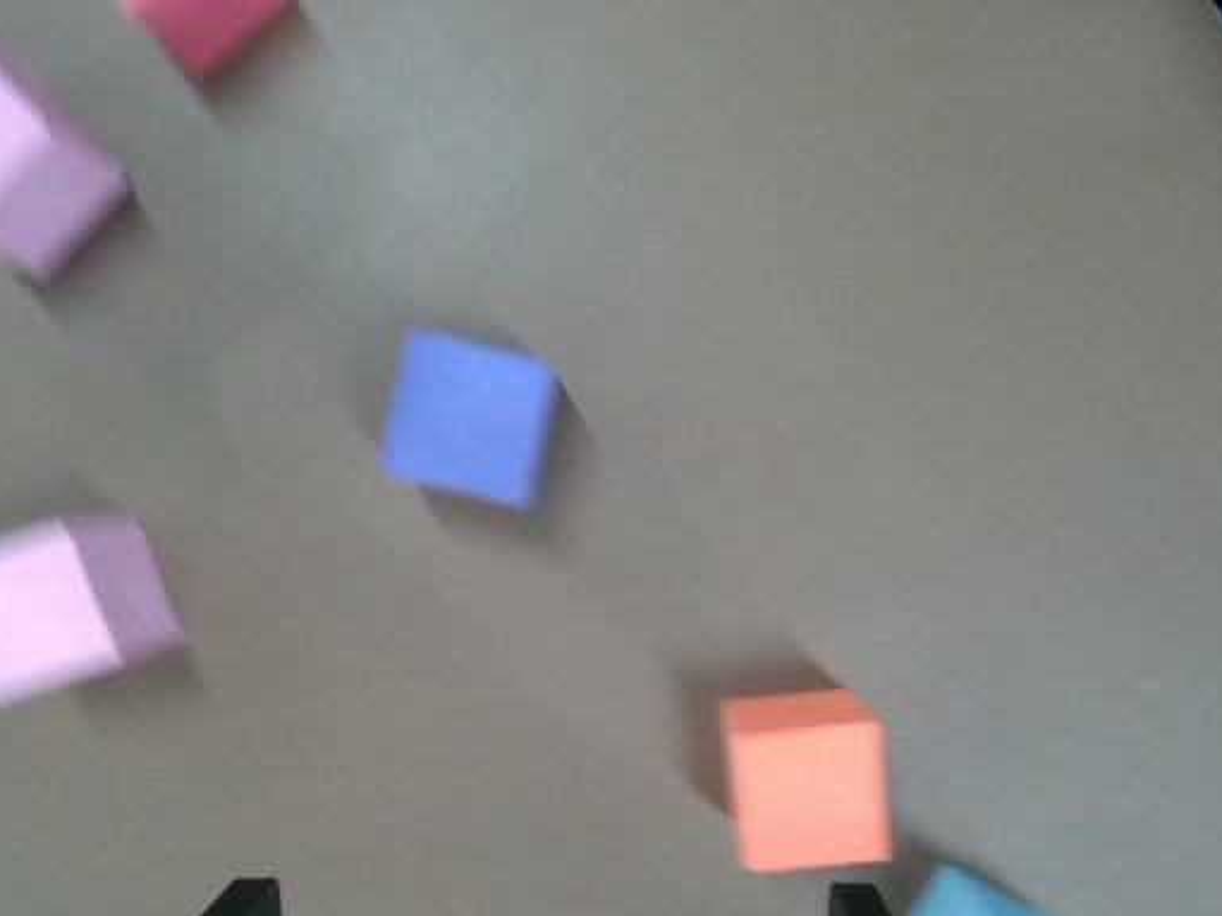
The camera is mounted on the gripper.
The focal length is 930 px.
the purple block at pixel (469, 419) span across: 6.9 cm
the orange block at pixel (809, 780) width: 6.8 cm
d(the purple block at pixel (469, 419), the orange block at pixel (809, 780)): 20.8 cm
